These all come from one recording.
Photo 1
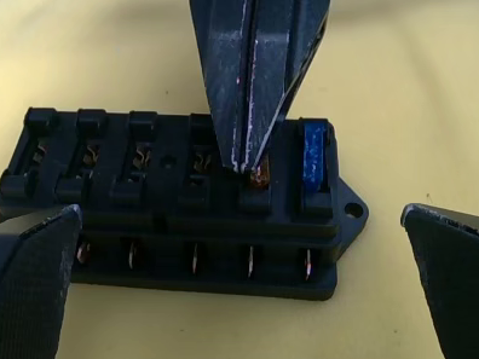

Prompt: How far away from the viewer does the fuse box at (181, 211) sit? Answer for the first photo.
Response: 0.119 m

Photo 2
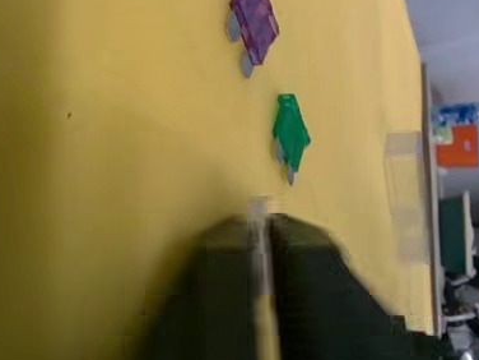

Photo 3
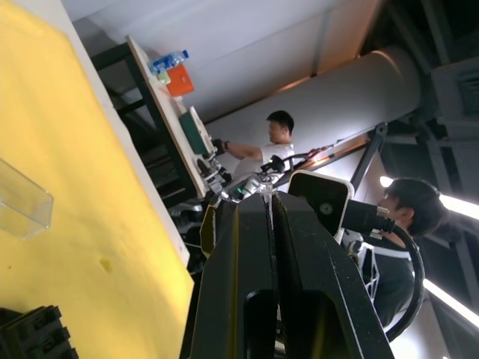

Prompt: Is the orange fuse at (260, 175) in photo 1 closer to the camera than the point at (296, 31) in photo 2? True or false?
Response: True

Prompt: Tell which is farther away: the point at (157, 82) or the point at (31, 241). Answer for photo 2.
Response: The point at (157, 82)

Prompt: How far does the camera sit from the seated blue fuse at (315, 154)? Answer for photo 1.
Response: 0.125 m

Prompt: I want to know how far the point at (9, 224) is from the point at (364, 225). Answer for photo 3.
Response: 0.253 m

